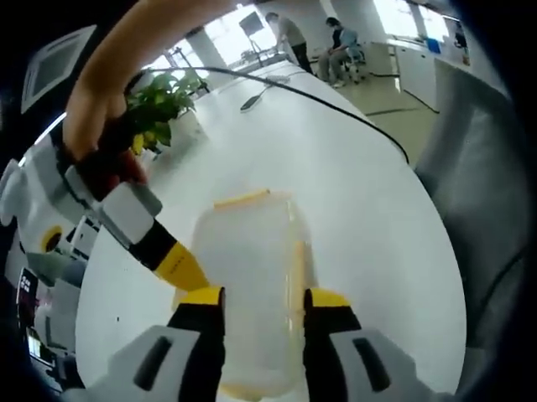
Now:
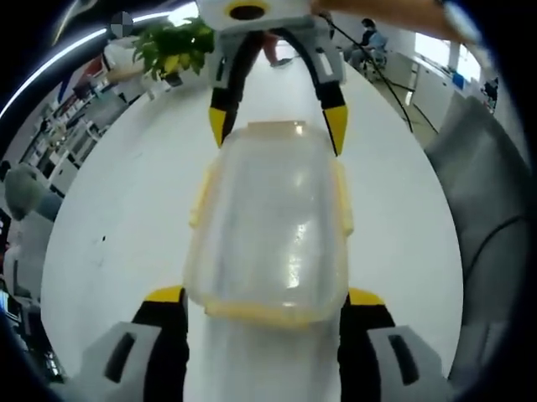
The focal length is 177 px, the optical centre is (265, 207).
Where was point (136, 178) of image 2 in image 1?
[133, 268]
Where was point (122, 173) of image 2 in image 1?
[124, 260]
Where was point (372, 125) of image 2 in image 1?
[341, 165]
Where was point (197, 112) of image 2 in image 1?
[172, 192]
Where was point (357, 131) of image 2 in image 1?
[321, 185]
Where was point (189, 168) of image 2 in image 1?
hidden
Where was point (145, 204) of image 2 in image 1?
[142, 295]
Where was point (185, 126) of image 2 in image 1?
[163, 210]
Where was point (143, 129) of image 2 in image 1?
hidden
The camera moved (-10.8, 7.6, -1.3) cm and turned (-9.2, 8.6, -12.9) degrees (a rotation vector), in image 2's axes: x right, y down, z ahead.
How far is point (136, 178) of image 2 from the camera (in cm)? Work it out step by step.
Same point in image 1: (133, 268)
Lens distortion: too large to triangulate
Depth: about 28.4 cm
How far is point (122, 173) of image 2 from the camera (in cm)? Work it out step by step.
Same point in image 1: (124, 260)
Lens distortion: too large to triangulate
Depth: about 30.8 cm
